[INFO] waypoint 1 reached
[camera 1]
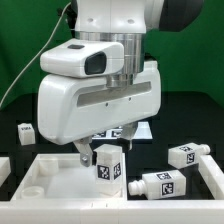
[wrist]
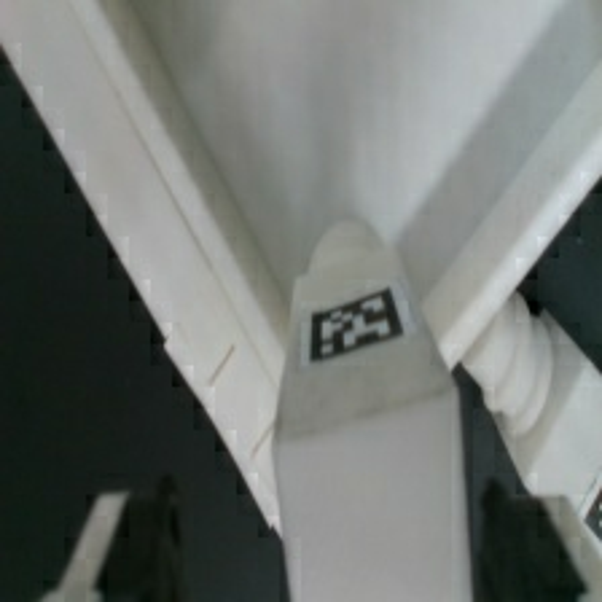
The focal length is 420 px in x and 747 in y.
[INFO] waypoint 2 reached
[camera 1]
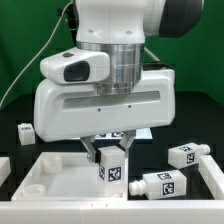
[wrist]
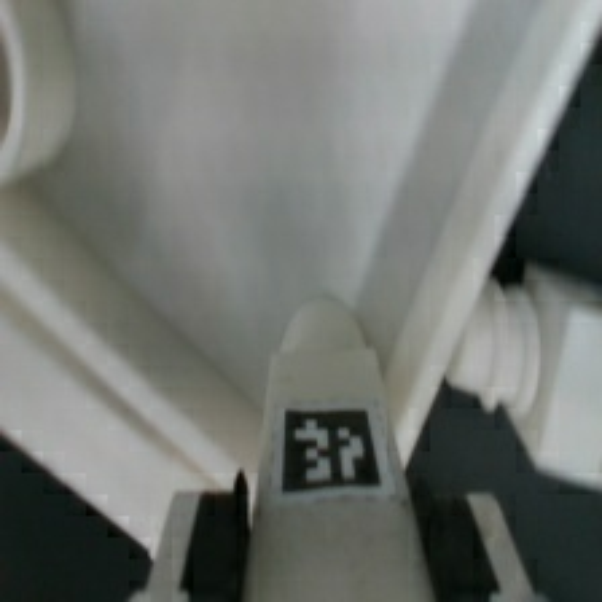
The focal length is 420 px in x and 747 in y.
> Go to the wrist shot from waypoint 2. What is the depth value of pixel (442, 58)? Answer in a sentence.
The distance from the camera to pixel (442, 58) is 135 mm.
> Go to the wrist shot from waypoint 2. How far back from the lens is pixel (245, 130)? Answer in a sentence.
The camera sees pixel (245, 130) at a depth of 140 mm.
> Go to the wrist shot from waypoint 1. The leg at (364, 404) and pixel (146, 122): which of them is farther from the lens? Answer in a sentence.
Measured from the camera, the farther of the leg at (364, 404) and pixel (146, 122) is pixel (146, 122).
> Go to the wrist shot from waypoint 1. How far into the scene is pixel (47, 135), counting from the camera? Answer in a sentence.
Pixel (47, 135) appears at a camera distance of 160 mm.
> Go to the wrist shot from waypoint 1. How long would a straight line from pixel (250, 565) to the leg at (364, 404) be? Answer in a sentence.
Pixel (250, 565) and the leg at (364, 404) are 134 mm apart.
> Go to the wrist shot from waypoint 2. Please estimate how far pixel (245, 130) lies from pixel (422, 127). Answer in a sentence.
The segment joining pixel (245, 130) and pixel (422, 127) has a length of 58 mm.
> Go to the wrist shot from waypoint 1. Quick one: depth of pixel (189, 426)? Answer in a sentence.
Along the camera's viewing axis, pixel (189, 426) is 178 mm out.
